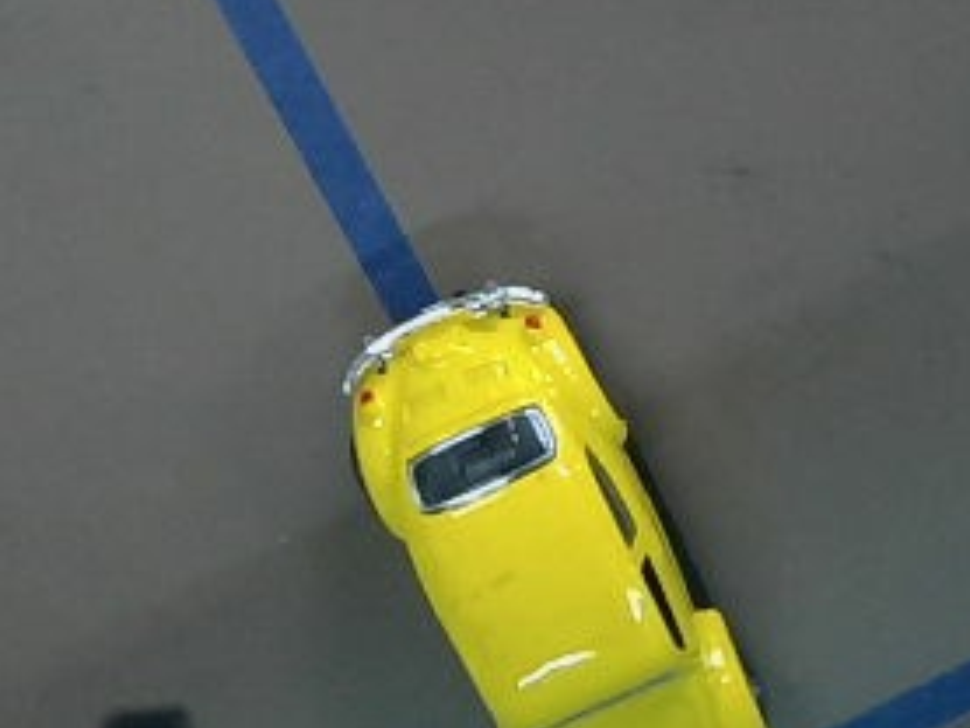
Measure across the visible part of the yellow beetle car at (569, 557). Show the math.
Actual size ≈ 4.3 cm
Edge pixels: (443, 621), (655, 514)
Size in pixels = √((655 − 443)² + (621 − 514)²) = 237 px
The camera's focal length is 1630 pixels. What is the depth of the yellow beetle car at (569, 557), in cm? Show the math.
Depth = focal length × actual size / size in pixels = 1630 × 4.3 / 237 = 29.6 cm
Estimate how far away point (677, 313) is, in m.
0.309
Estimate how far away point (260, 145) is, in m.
0.301
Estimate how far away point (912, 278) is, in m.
0.308
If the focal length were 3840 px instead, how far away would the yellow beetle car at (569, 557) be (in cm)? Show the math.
Depth = focal length × actual size / size in pixels = 3840 × 4.3 / 237 = 69.7 cm
